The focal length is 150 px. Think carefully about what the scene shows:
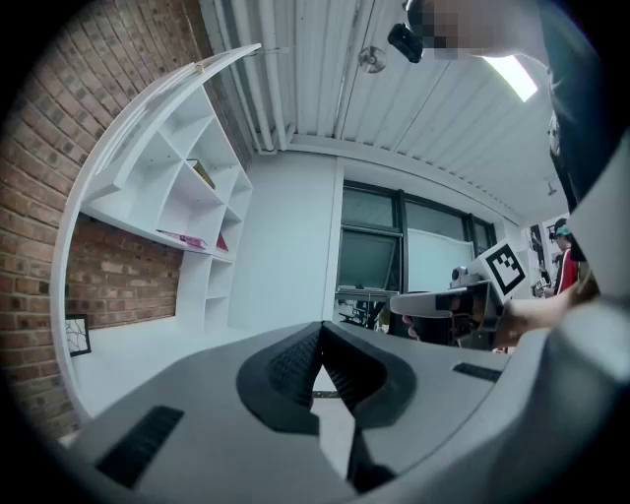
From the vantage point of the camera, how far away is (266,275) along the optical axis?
4.234 ft

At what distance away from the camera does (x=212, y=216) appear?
0.789 m

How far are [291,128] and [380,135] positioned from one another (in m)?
1.057

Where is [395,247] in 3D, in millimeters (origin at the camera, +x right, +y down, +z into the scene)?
(1039, -47, 1874)

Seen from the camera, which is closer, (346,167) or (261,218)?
(261,218)

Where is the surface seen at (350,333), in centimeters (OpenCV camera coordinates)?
(2.1, 5.3, 8.7)

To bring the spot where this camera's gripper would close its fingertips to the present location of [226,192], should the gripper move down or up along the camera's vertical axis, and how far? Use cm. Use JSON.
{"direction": "up", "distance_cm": 42.9}

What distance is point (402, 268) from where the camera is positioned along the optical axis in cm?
169.4

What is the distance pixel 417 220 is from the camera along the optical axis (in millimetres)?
1949

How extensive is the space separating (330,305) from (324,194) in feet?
3.700

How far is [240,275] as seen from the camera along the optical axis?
1.267 m

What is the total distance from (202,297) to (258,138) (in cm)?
157.5

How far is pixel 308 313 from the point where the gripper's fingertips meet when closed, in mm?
1254

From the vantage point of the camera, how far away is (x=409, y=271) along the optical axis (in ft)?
5.777

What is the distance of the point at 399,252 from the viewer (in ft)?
5.877

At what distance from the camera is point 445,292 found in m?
0.141

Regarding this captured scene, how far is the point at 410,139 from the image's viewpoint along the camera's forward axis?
139.0cm

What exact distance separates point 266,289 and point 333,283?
608 mm

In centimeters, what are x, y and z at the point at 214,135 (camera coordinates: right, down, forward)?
(-58.3, -65.0, 60.6)

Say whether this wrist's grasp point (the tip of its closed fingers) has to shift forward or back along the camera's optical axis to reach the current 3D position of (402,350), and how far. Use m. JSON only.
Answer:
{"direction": "back", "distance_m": 0.050}

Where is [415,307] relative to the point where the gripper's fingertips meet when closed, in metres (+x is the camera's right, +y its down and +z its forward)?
(0.113, 0.017, 0.048)

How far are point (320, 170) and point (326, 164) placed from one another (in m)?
0.125

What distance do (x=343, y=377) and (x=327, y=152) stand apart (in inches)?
77.73

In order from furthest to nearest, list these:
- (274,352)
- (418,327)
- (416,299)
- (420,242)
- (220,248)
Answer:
(420,242) > (220,248) > (418,327) > (416,299) > (274,352)

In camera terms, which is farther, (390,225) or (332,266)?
(390,225)

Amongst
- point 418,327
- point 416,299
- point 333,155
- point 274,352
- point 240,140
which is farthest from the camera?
point 333,155

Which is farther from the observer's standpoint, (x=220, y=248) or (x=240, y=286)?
(x=240, y=286)
